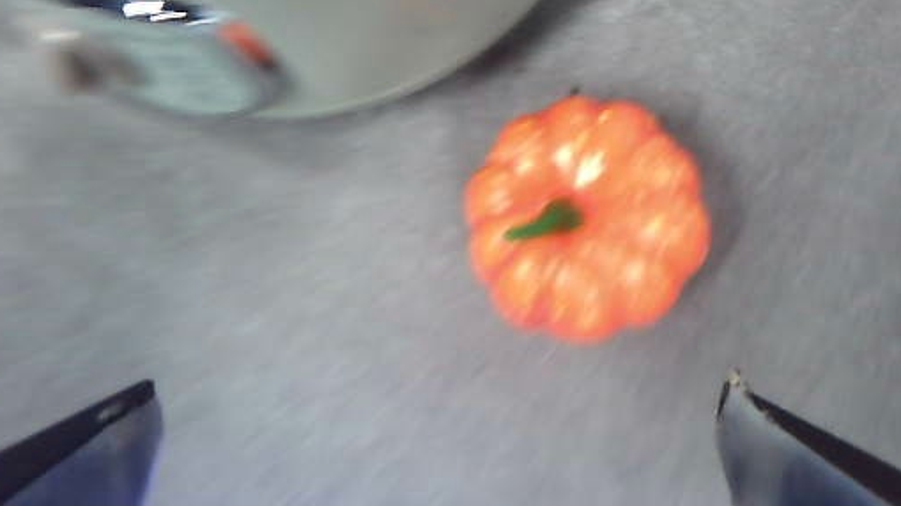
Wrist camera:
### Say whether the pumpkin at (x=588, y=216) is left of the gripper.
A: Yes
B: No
B

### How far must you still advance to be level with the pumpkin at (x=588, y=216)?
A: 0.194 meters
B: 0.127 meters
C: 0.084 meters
B

